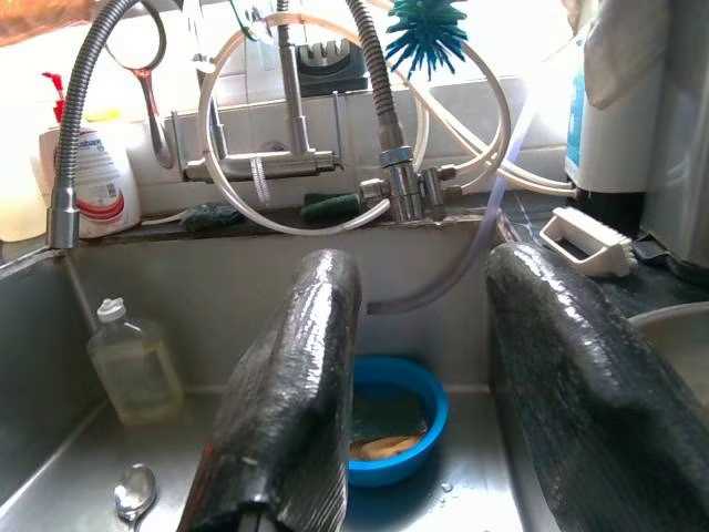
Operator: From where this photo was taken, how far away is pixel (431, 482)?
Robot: About 41.5 centimetres
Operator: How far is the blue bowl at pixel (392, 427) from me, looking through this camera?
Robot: About 46.0 centimetres
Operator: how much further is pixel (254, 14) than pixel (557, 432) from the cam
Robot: About 36.8 centimetres
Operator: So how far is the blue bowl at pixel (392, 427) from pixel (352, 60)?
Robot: About 40.3 centimetres
